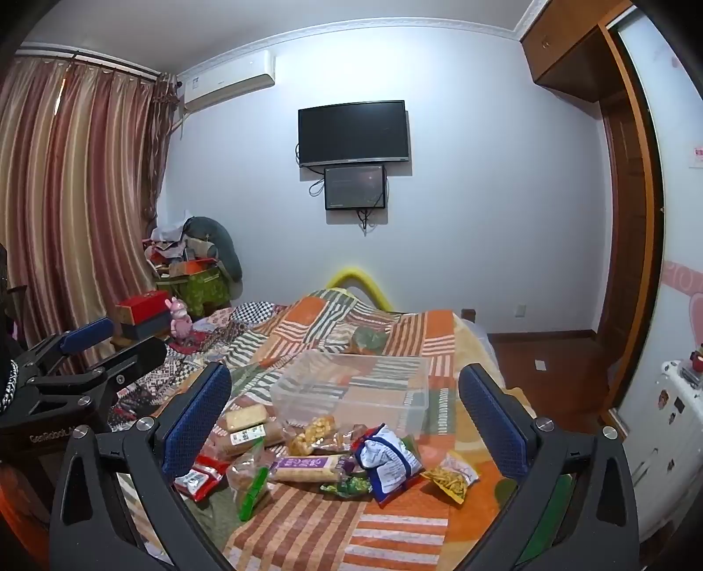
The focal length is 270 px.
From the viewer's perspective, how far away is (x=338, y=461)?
29.1 cm

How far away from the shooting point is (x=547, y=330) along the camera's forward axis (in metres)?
1.714

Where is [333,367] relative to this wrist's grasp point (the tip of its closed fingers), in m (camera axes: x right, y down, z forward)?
(-0.024, 0.126, 0.439)

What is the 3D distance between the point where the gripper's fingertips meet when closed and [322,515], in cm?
25.1

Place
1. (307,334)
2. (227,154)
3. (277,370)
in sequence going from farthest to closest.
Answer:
(227,154) > (307,334) > (277,370)

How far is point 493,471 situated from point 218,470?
1.256 feet

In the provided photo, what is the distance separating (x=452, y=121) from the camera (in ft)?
4.777

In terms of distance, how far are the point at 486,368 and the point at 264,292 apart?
1.728 m

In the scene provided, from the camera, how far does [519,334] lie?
1762 millimetres

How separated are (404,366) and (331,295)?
0.667 m

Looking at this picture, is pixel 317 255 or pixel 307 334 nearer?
pixel 307 334

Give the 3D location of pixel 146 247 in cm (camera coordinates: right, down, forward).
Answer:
(-159.6, -36.0, 175.3)

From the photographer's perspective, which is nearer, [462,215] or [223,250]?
[462,215]

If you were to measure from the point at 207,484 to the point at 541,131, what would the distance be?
2.389m

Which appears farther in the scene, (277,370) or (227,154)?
(227,154)

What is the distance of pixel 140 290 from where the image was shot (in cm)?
162.5

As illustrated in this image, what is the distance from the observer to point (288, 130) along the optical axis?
1680 mm

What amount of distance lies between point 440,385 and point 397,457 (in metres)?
0.259

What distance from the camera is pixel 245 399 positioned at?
506mm

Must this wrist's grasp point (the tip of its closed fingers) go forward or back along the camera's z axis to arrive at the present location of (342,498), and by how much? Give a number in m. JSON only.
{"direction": "forward", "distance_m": 0.141}

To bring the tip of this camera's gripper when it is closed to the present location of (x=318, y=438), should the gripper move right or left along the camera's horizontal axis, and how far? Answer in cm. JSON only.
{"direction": "left", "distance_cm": 3.7}

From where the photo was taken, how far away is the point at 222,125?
174.3cm

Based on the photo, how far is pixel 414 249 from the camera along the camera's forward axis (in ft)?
5.776

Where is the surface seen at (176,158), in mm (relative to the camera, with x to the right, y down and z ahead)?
(-1498, -1197, 1888)

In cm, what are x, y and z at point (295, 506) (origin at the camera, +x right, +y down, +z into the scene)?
(-5.8, 25.9, 25.0)

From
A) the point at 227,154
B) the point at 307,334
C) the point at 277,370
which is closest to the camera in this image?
the point at 277,370

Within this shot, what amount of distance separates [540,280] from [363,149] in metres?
1.570
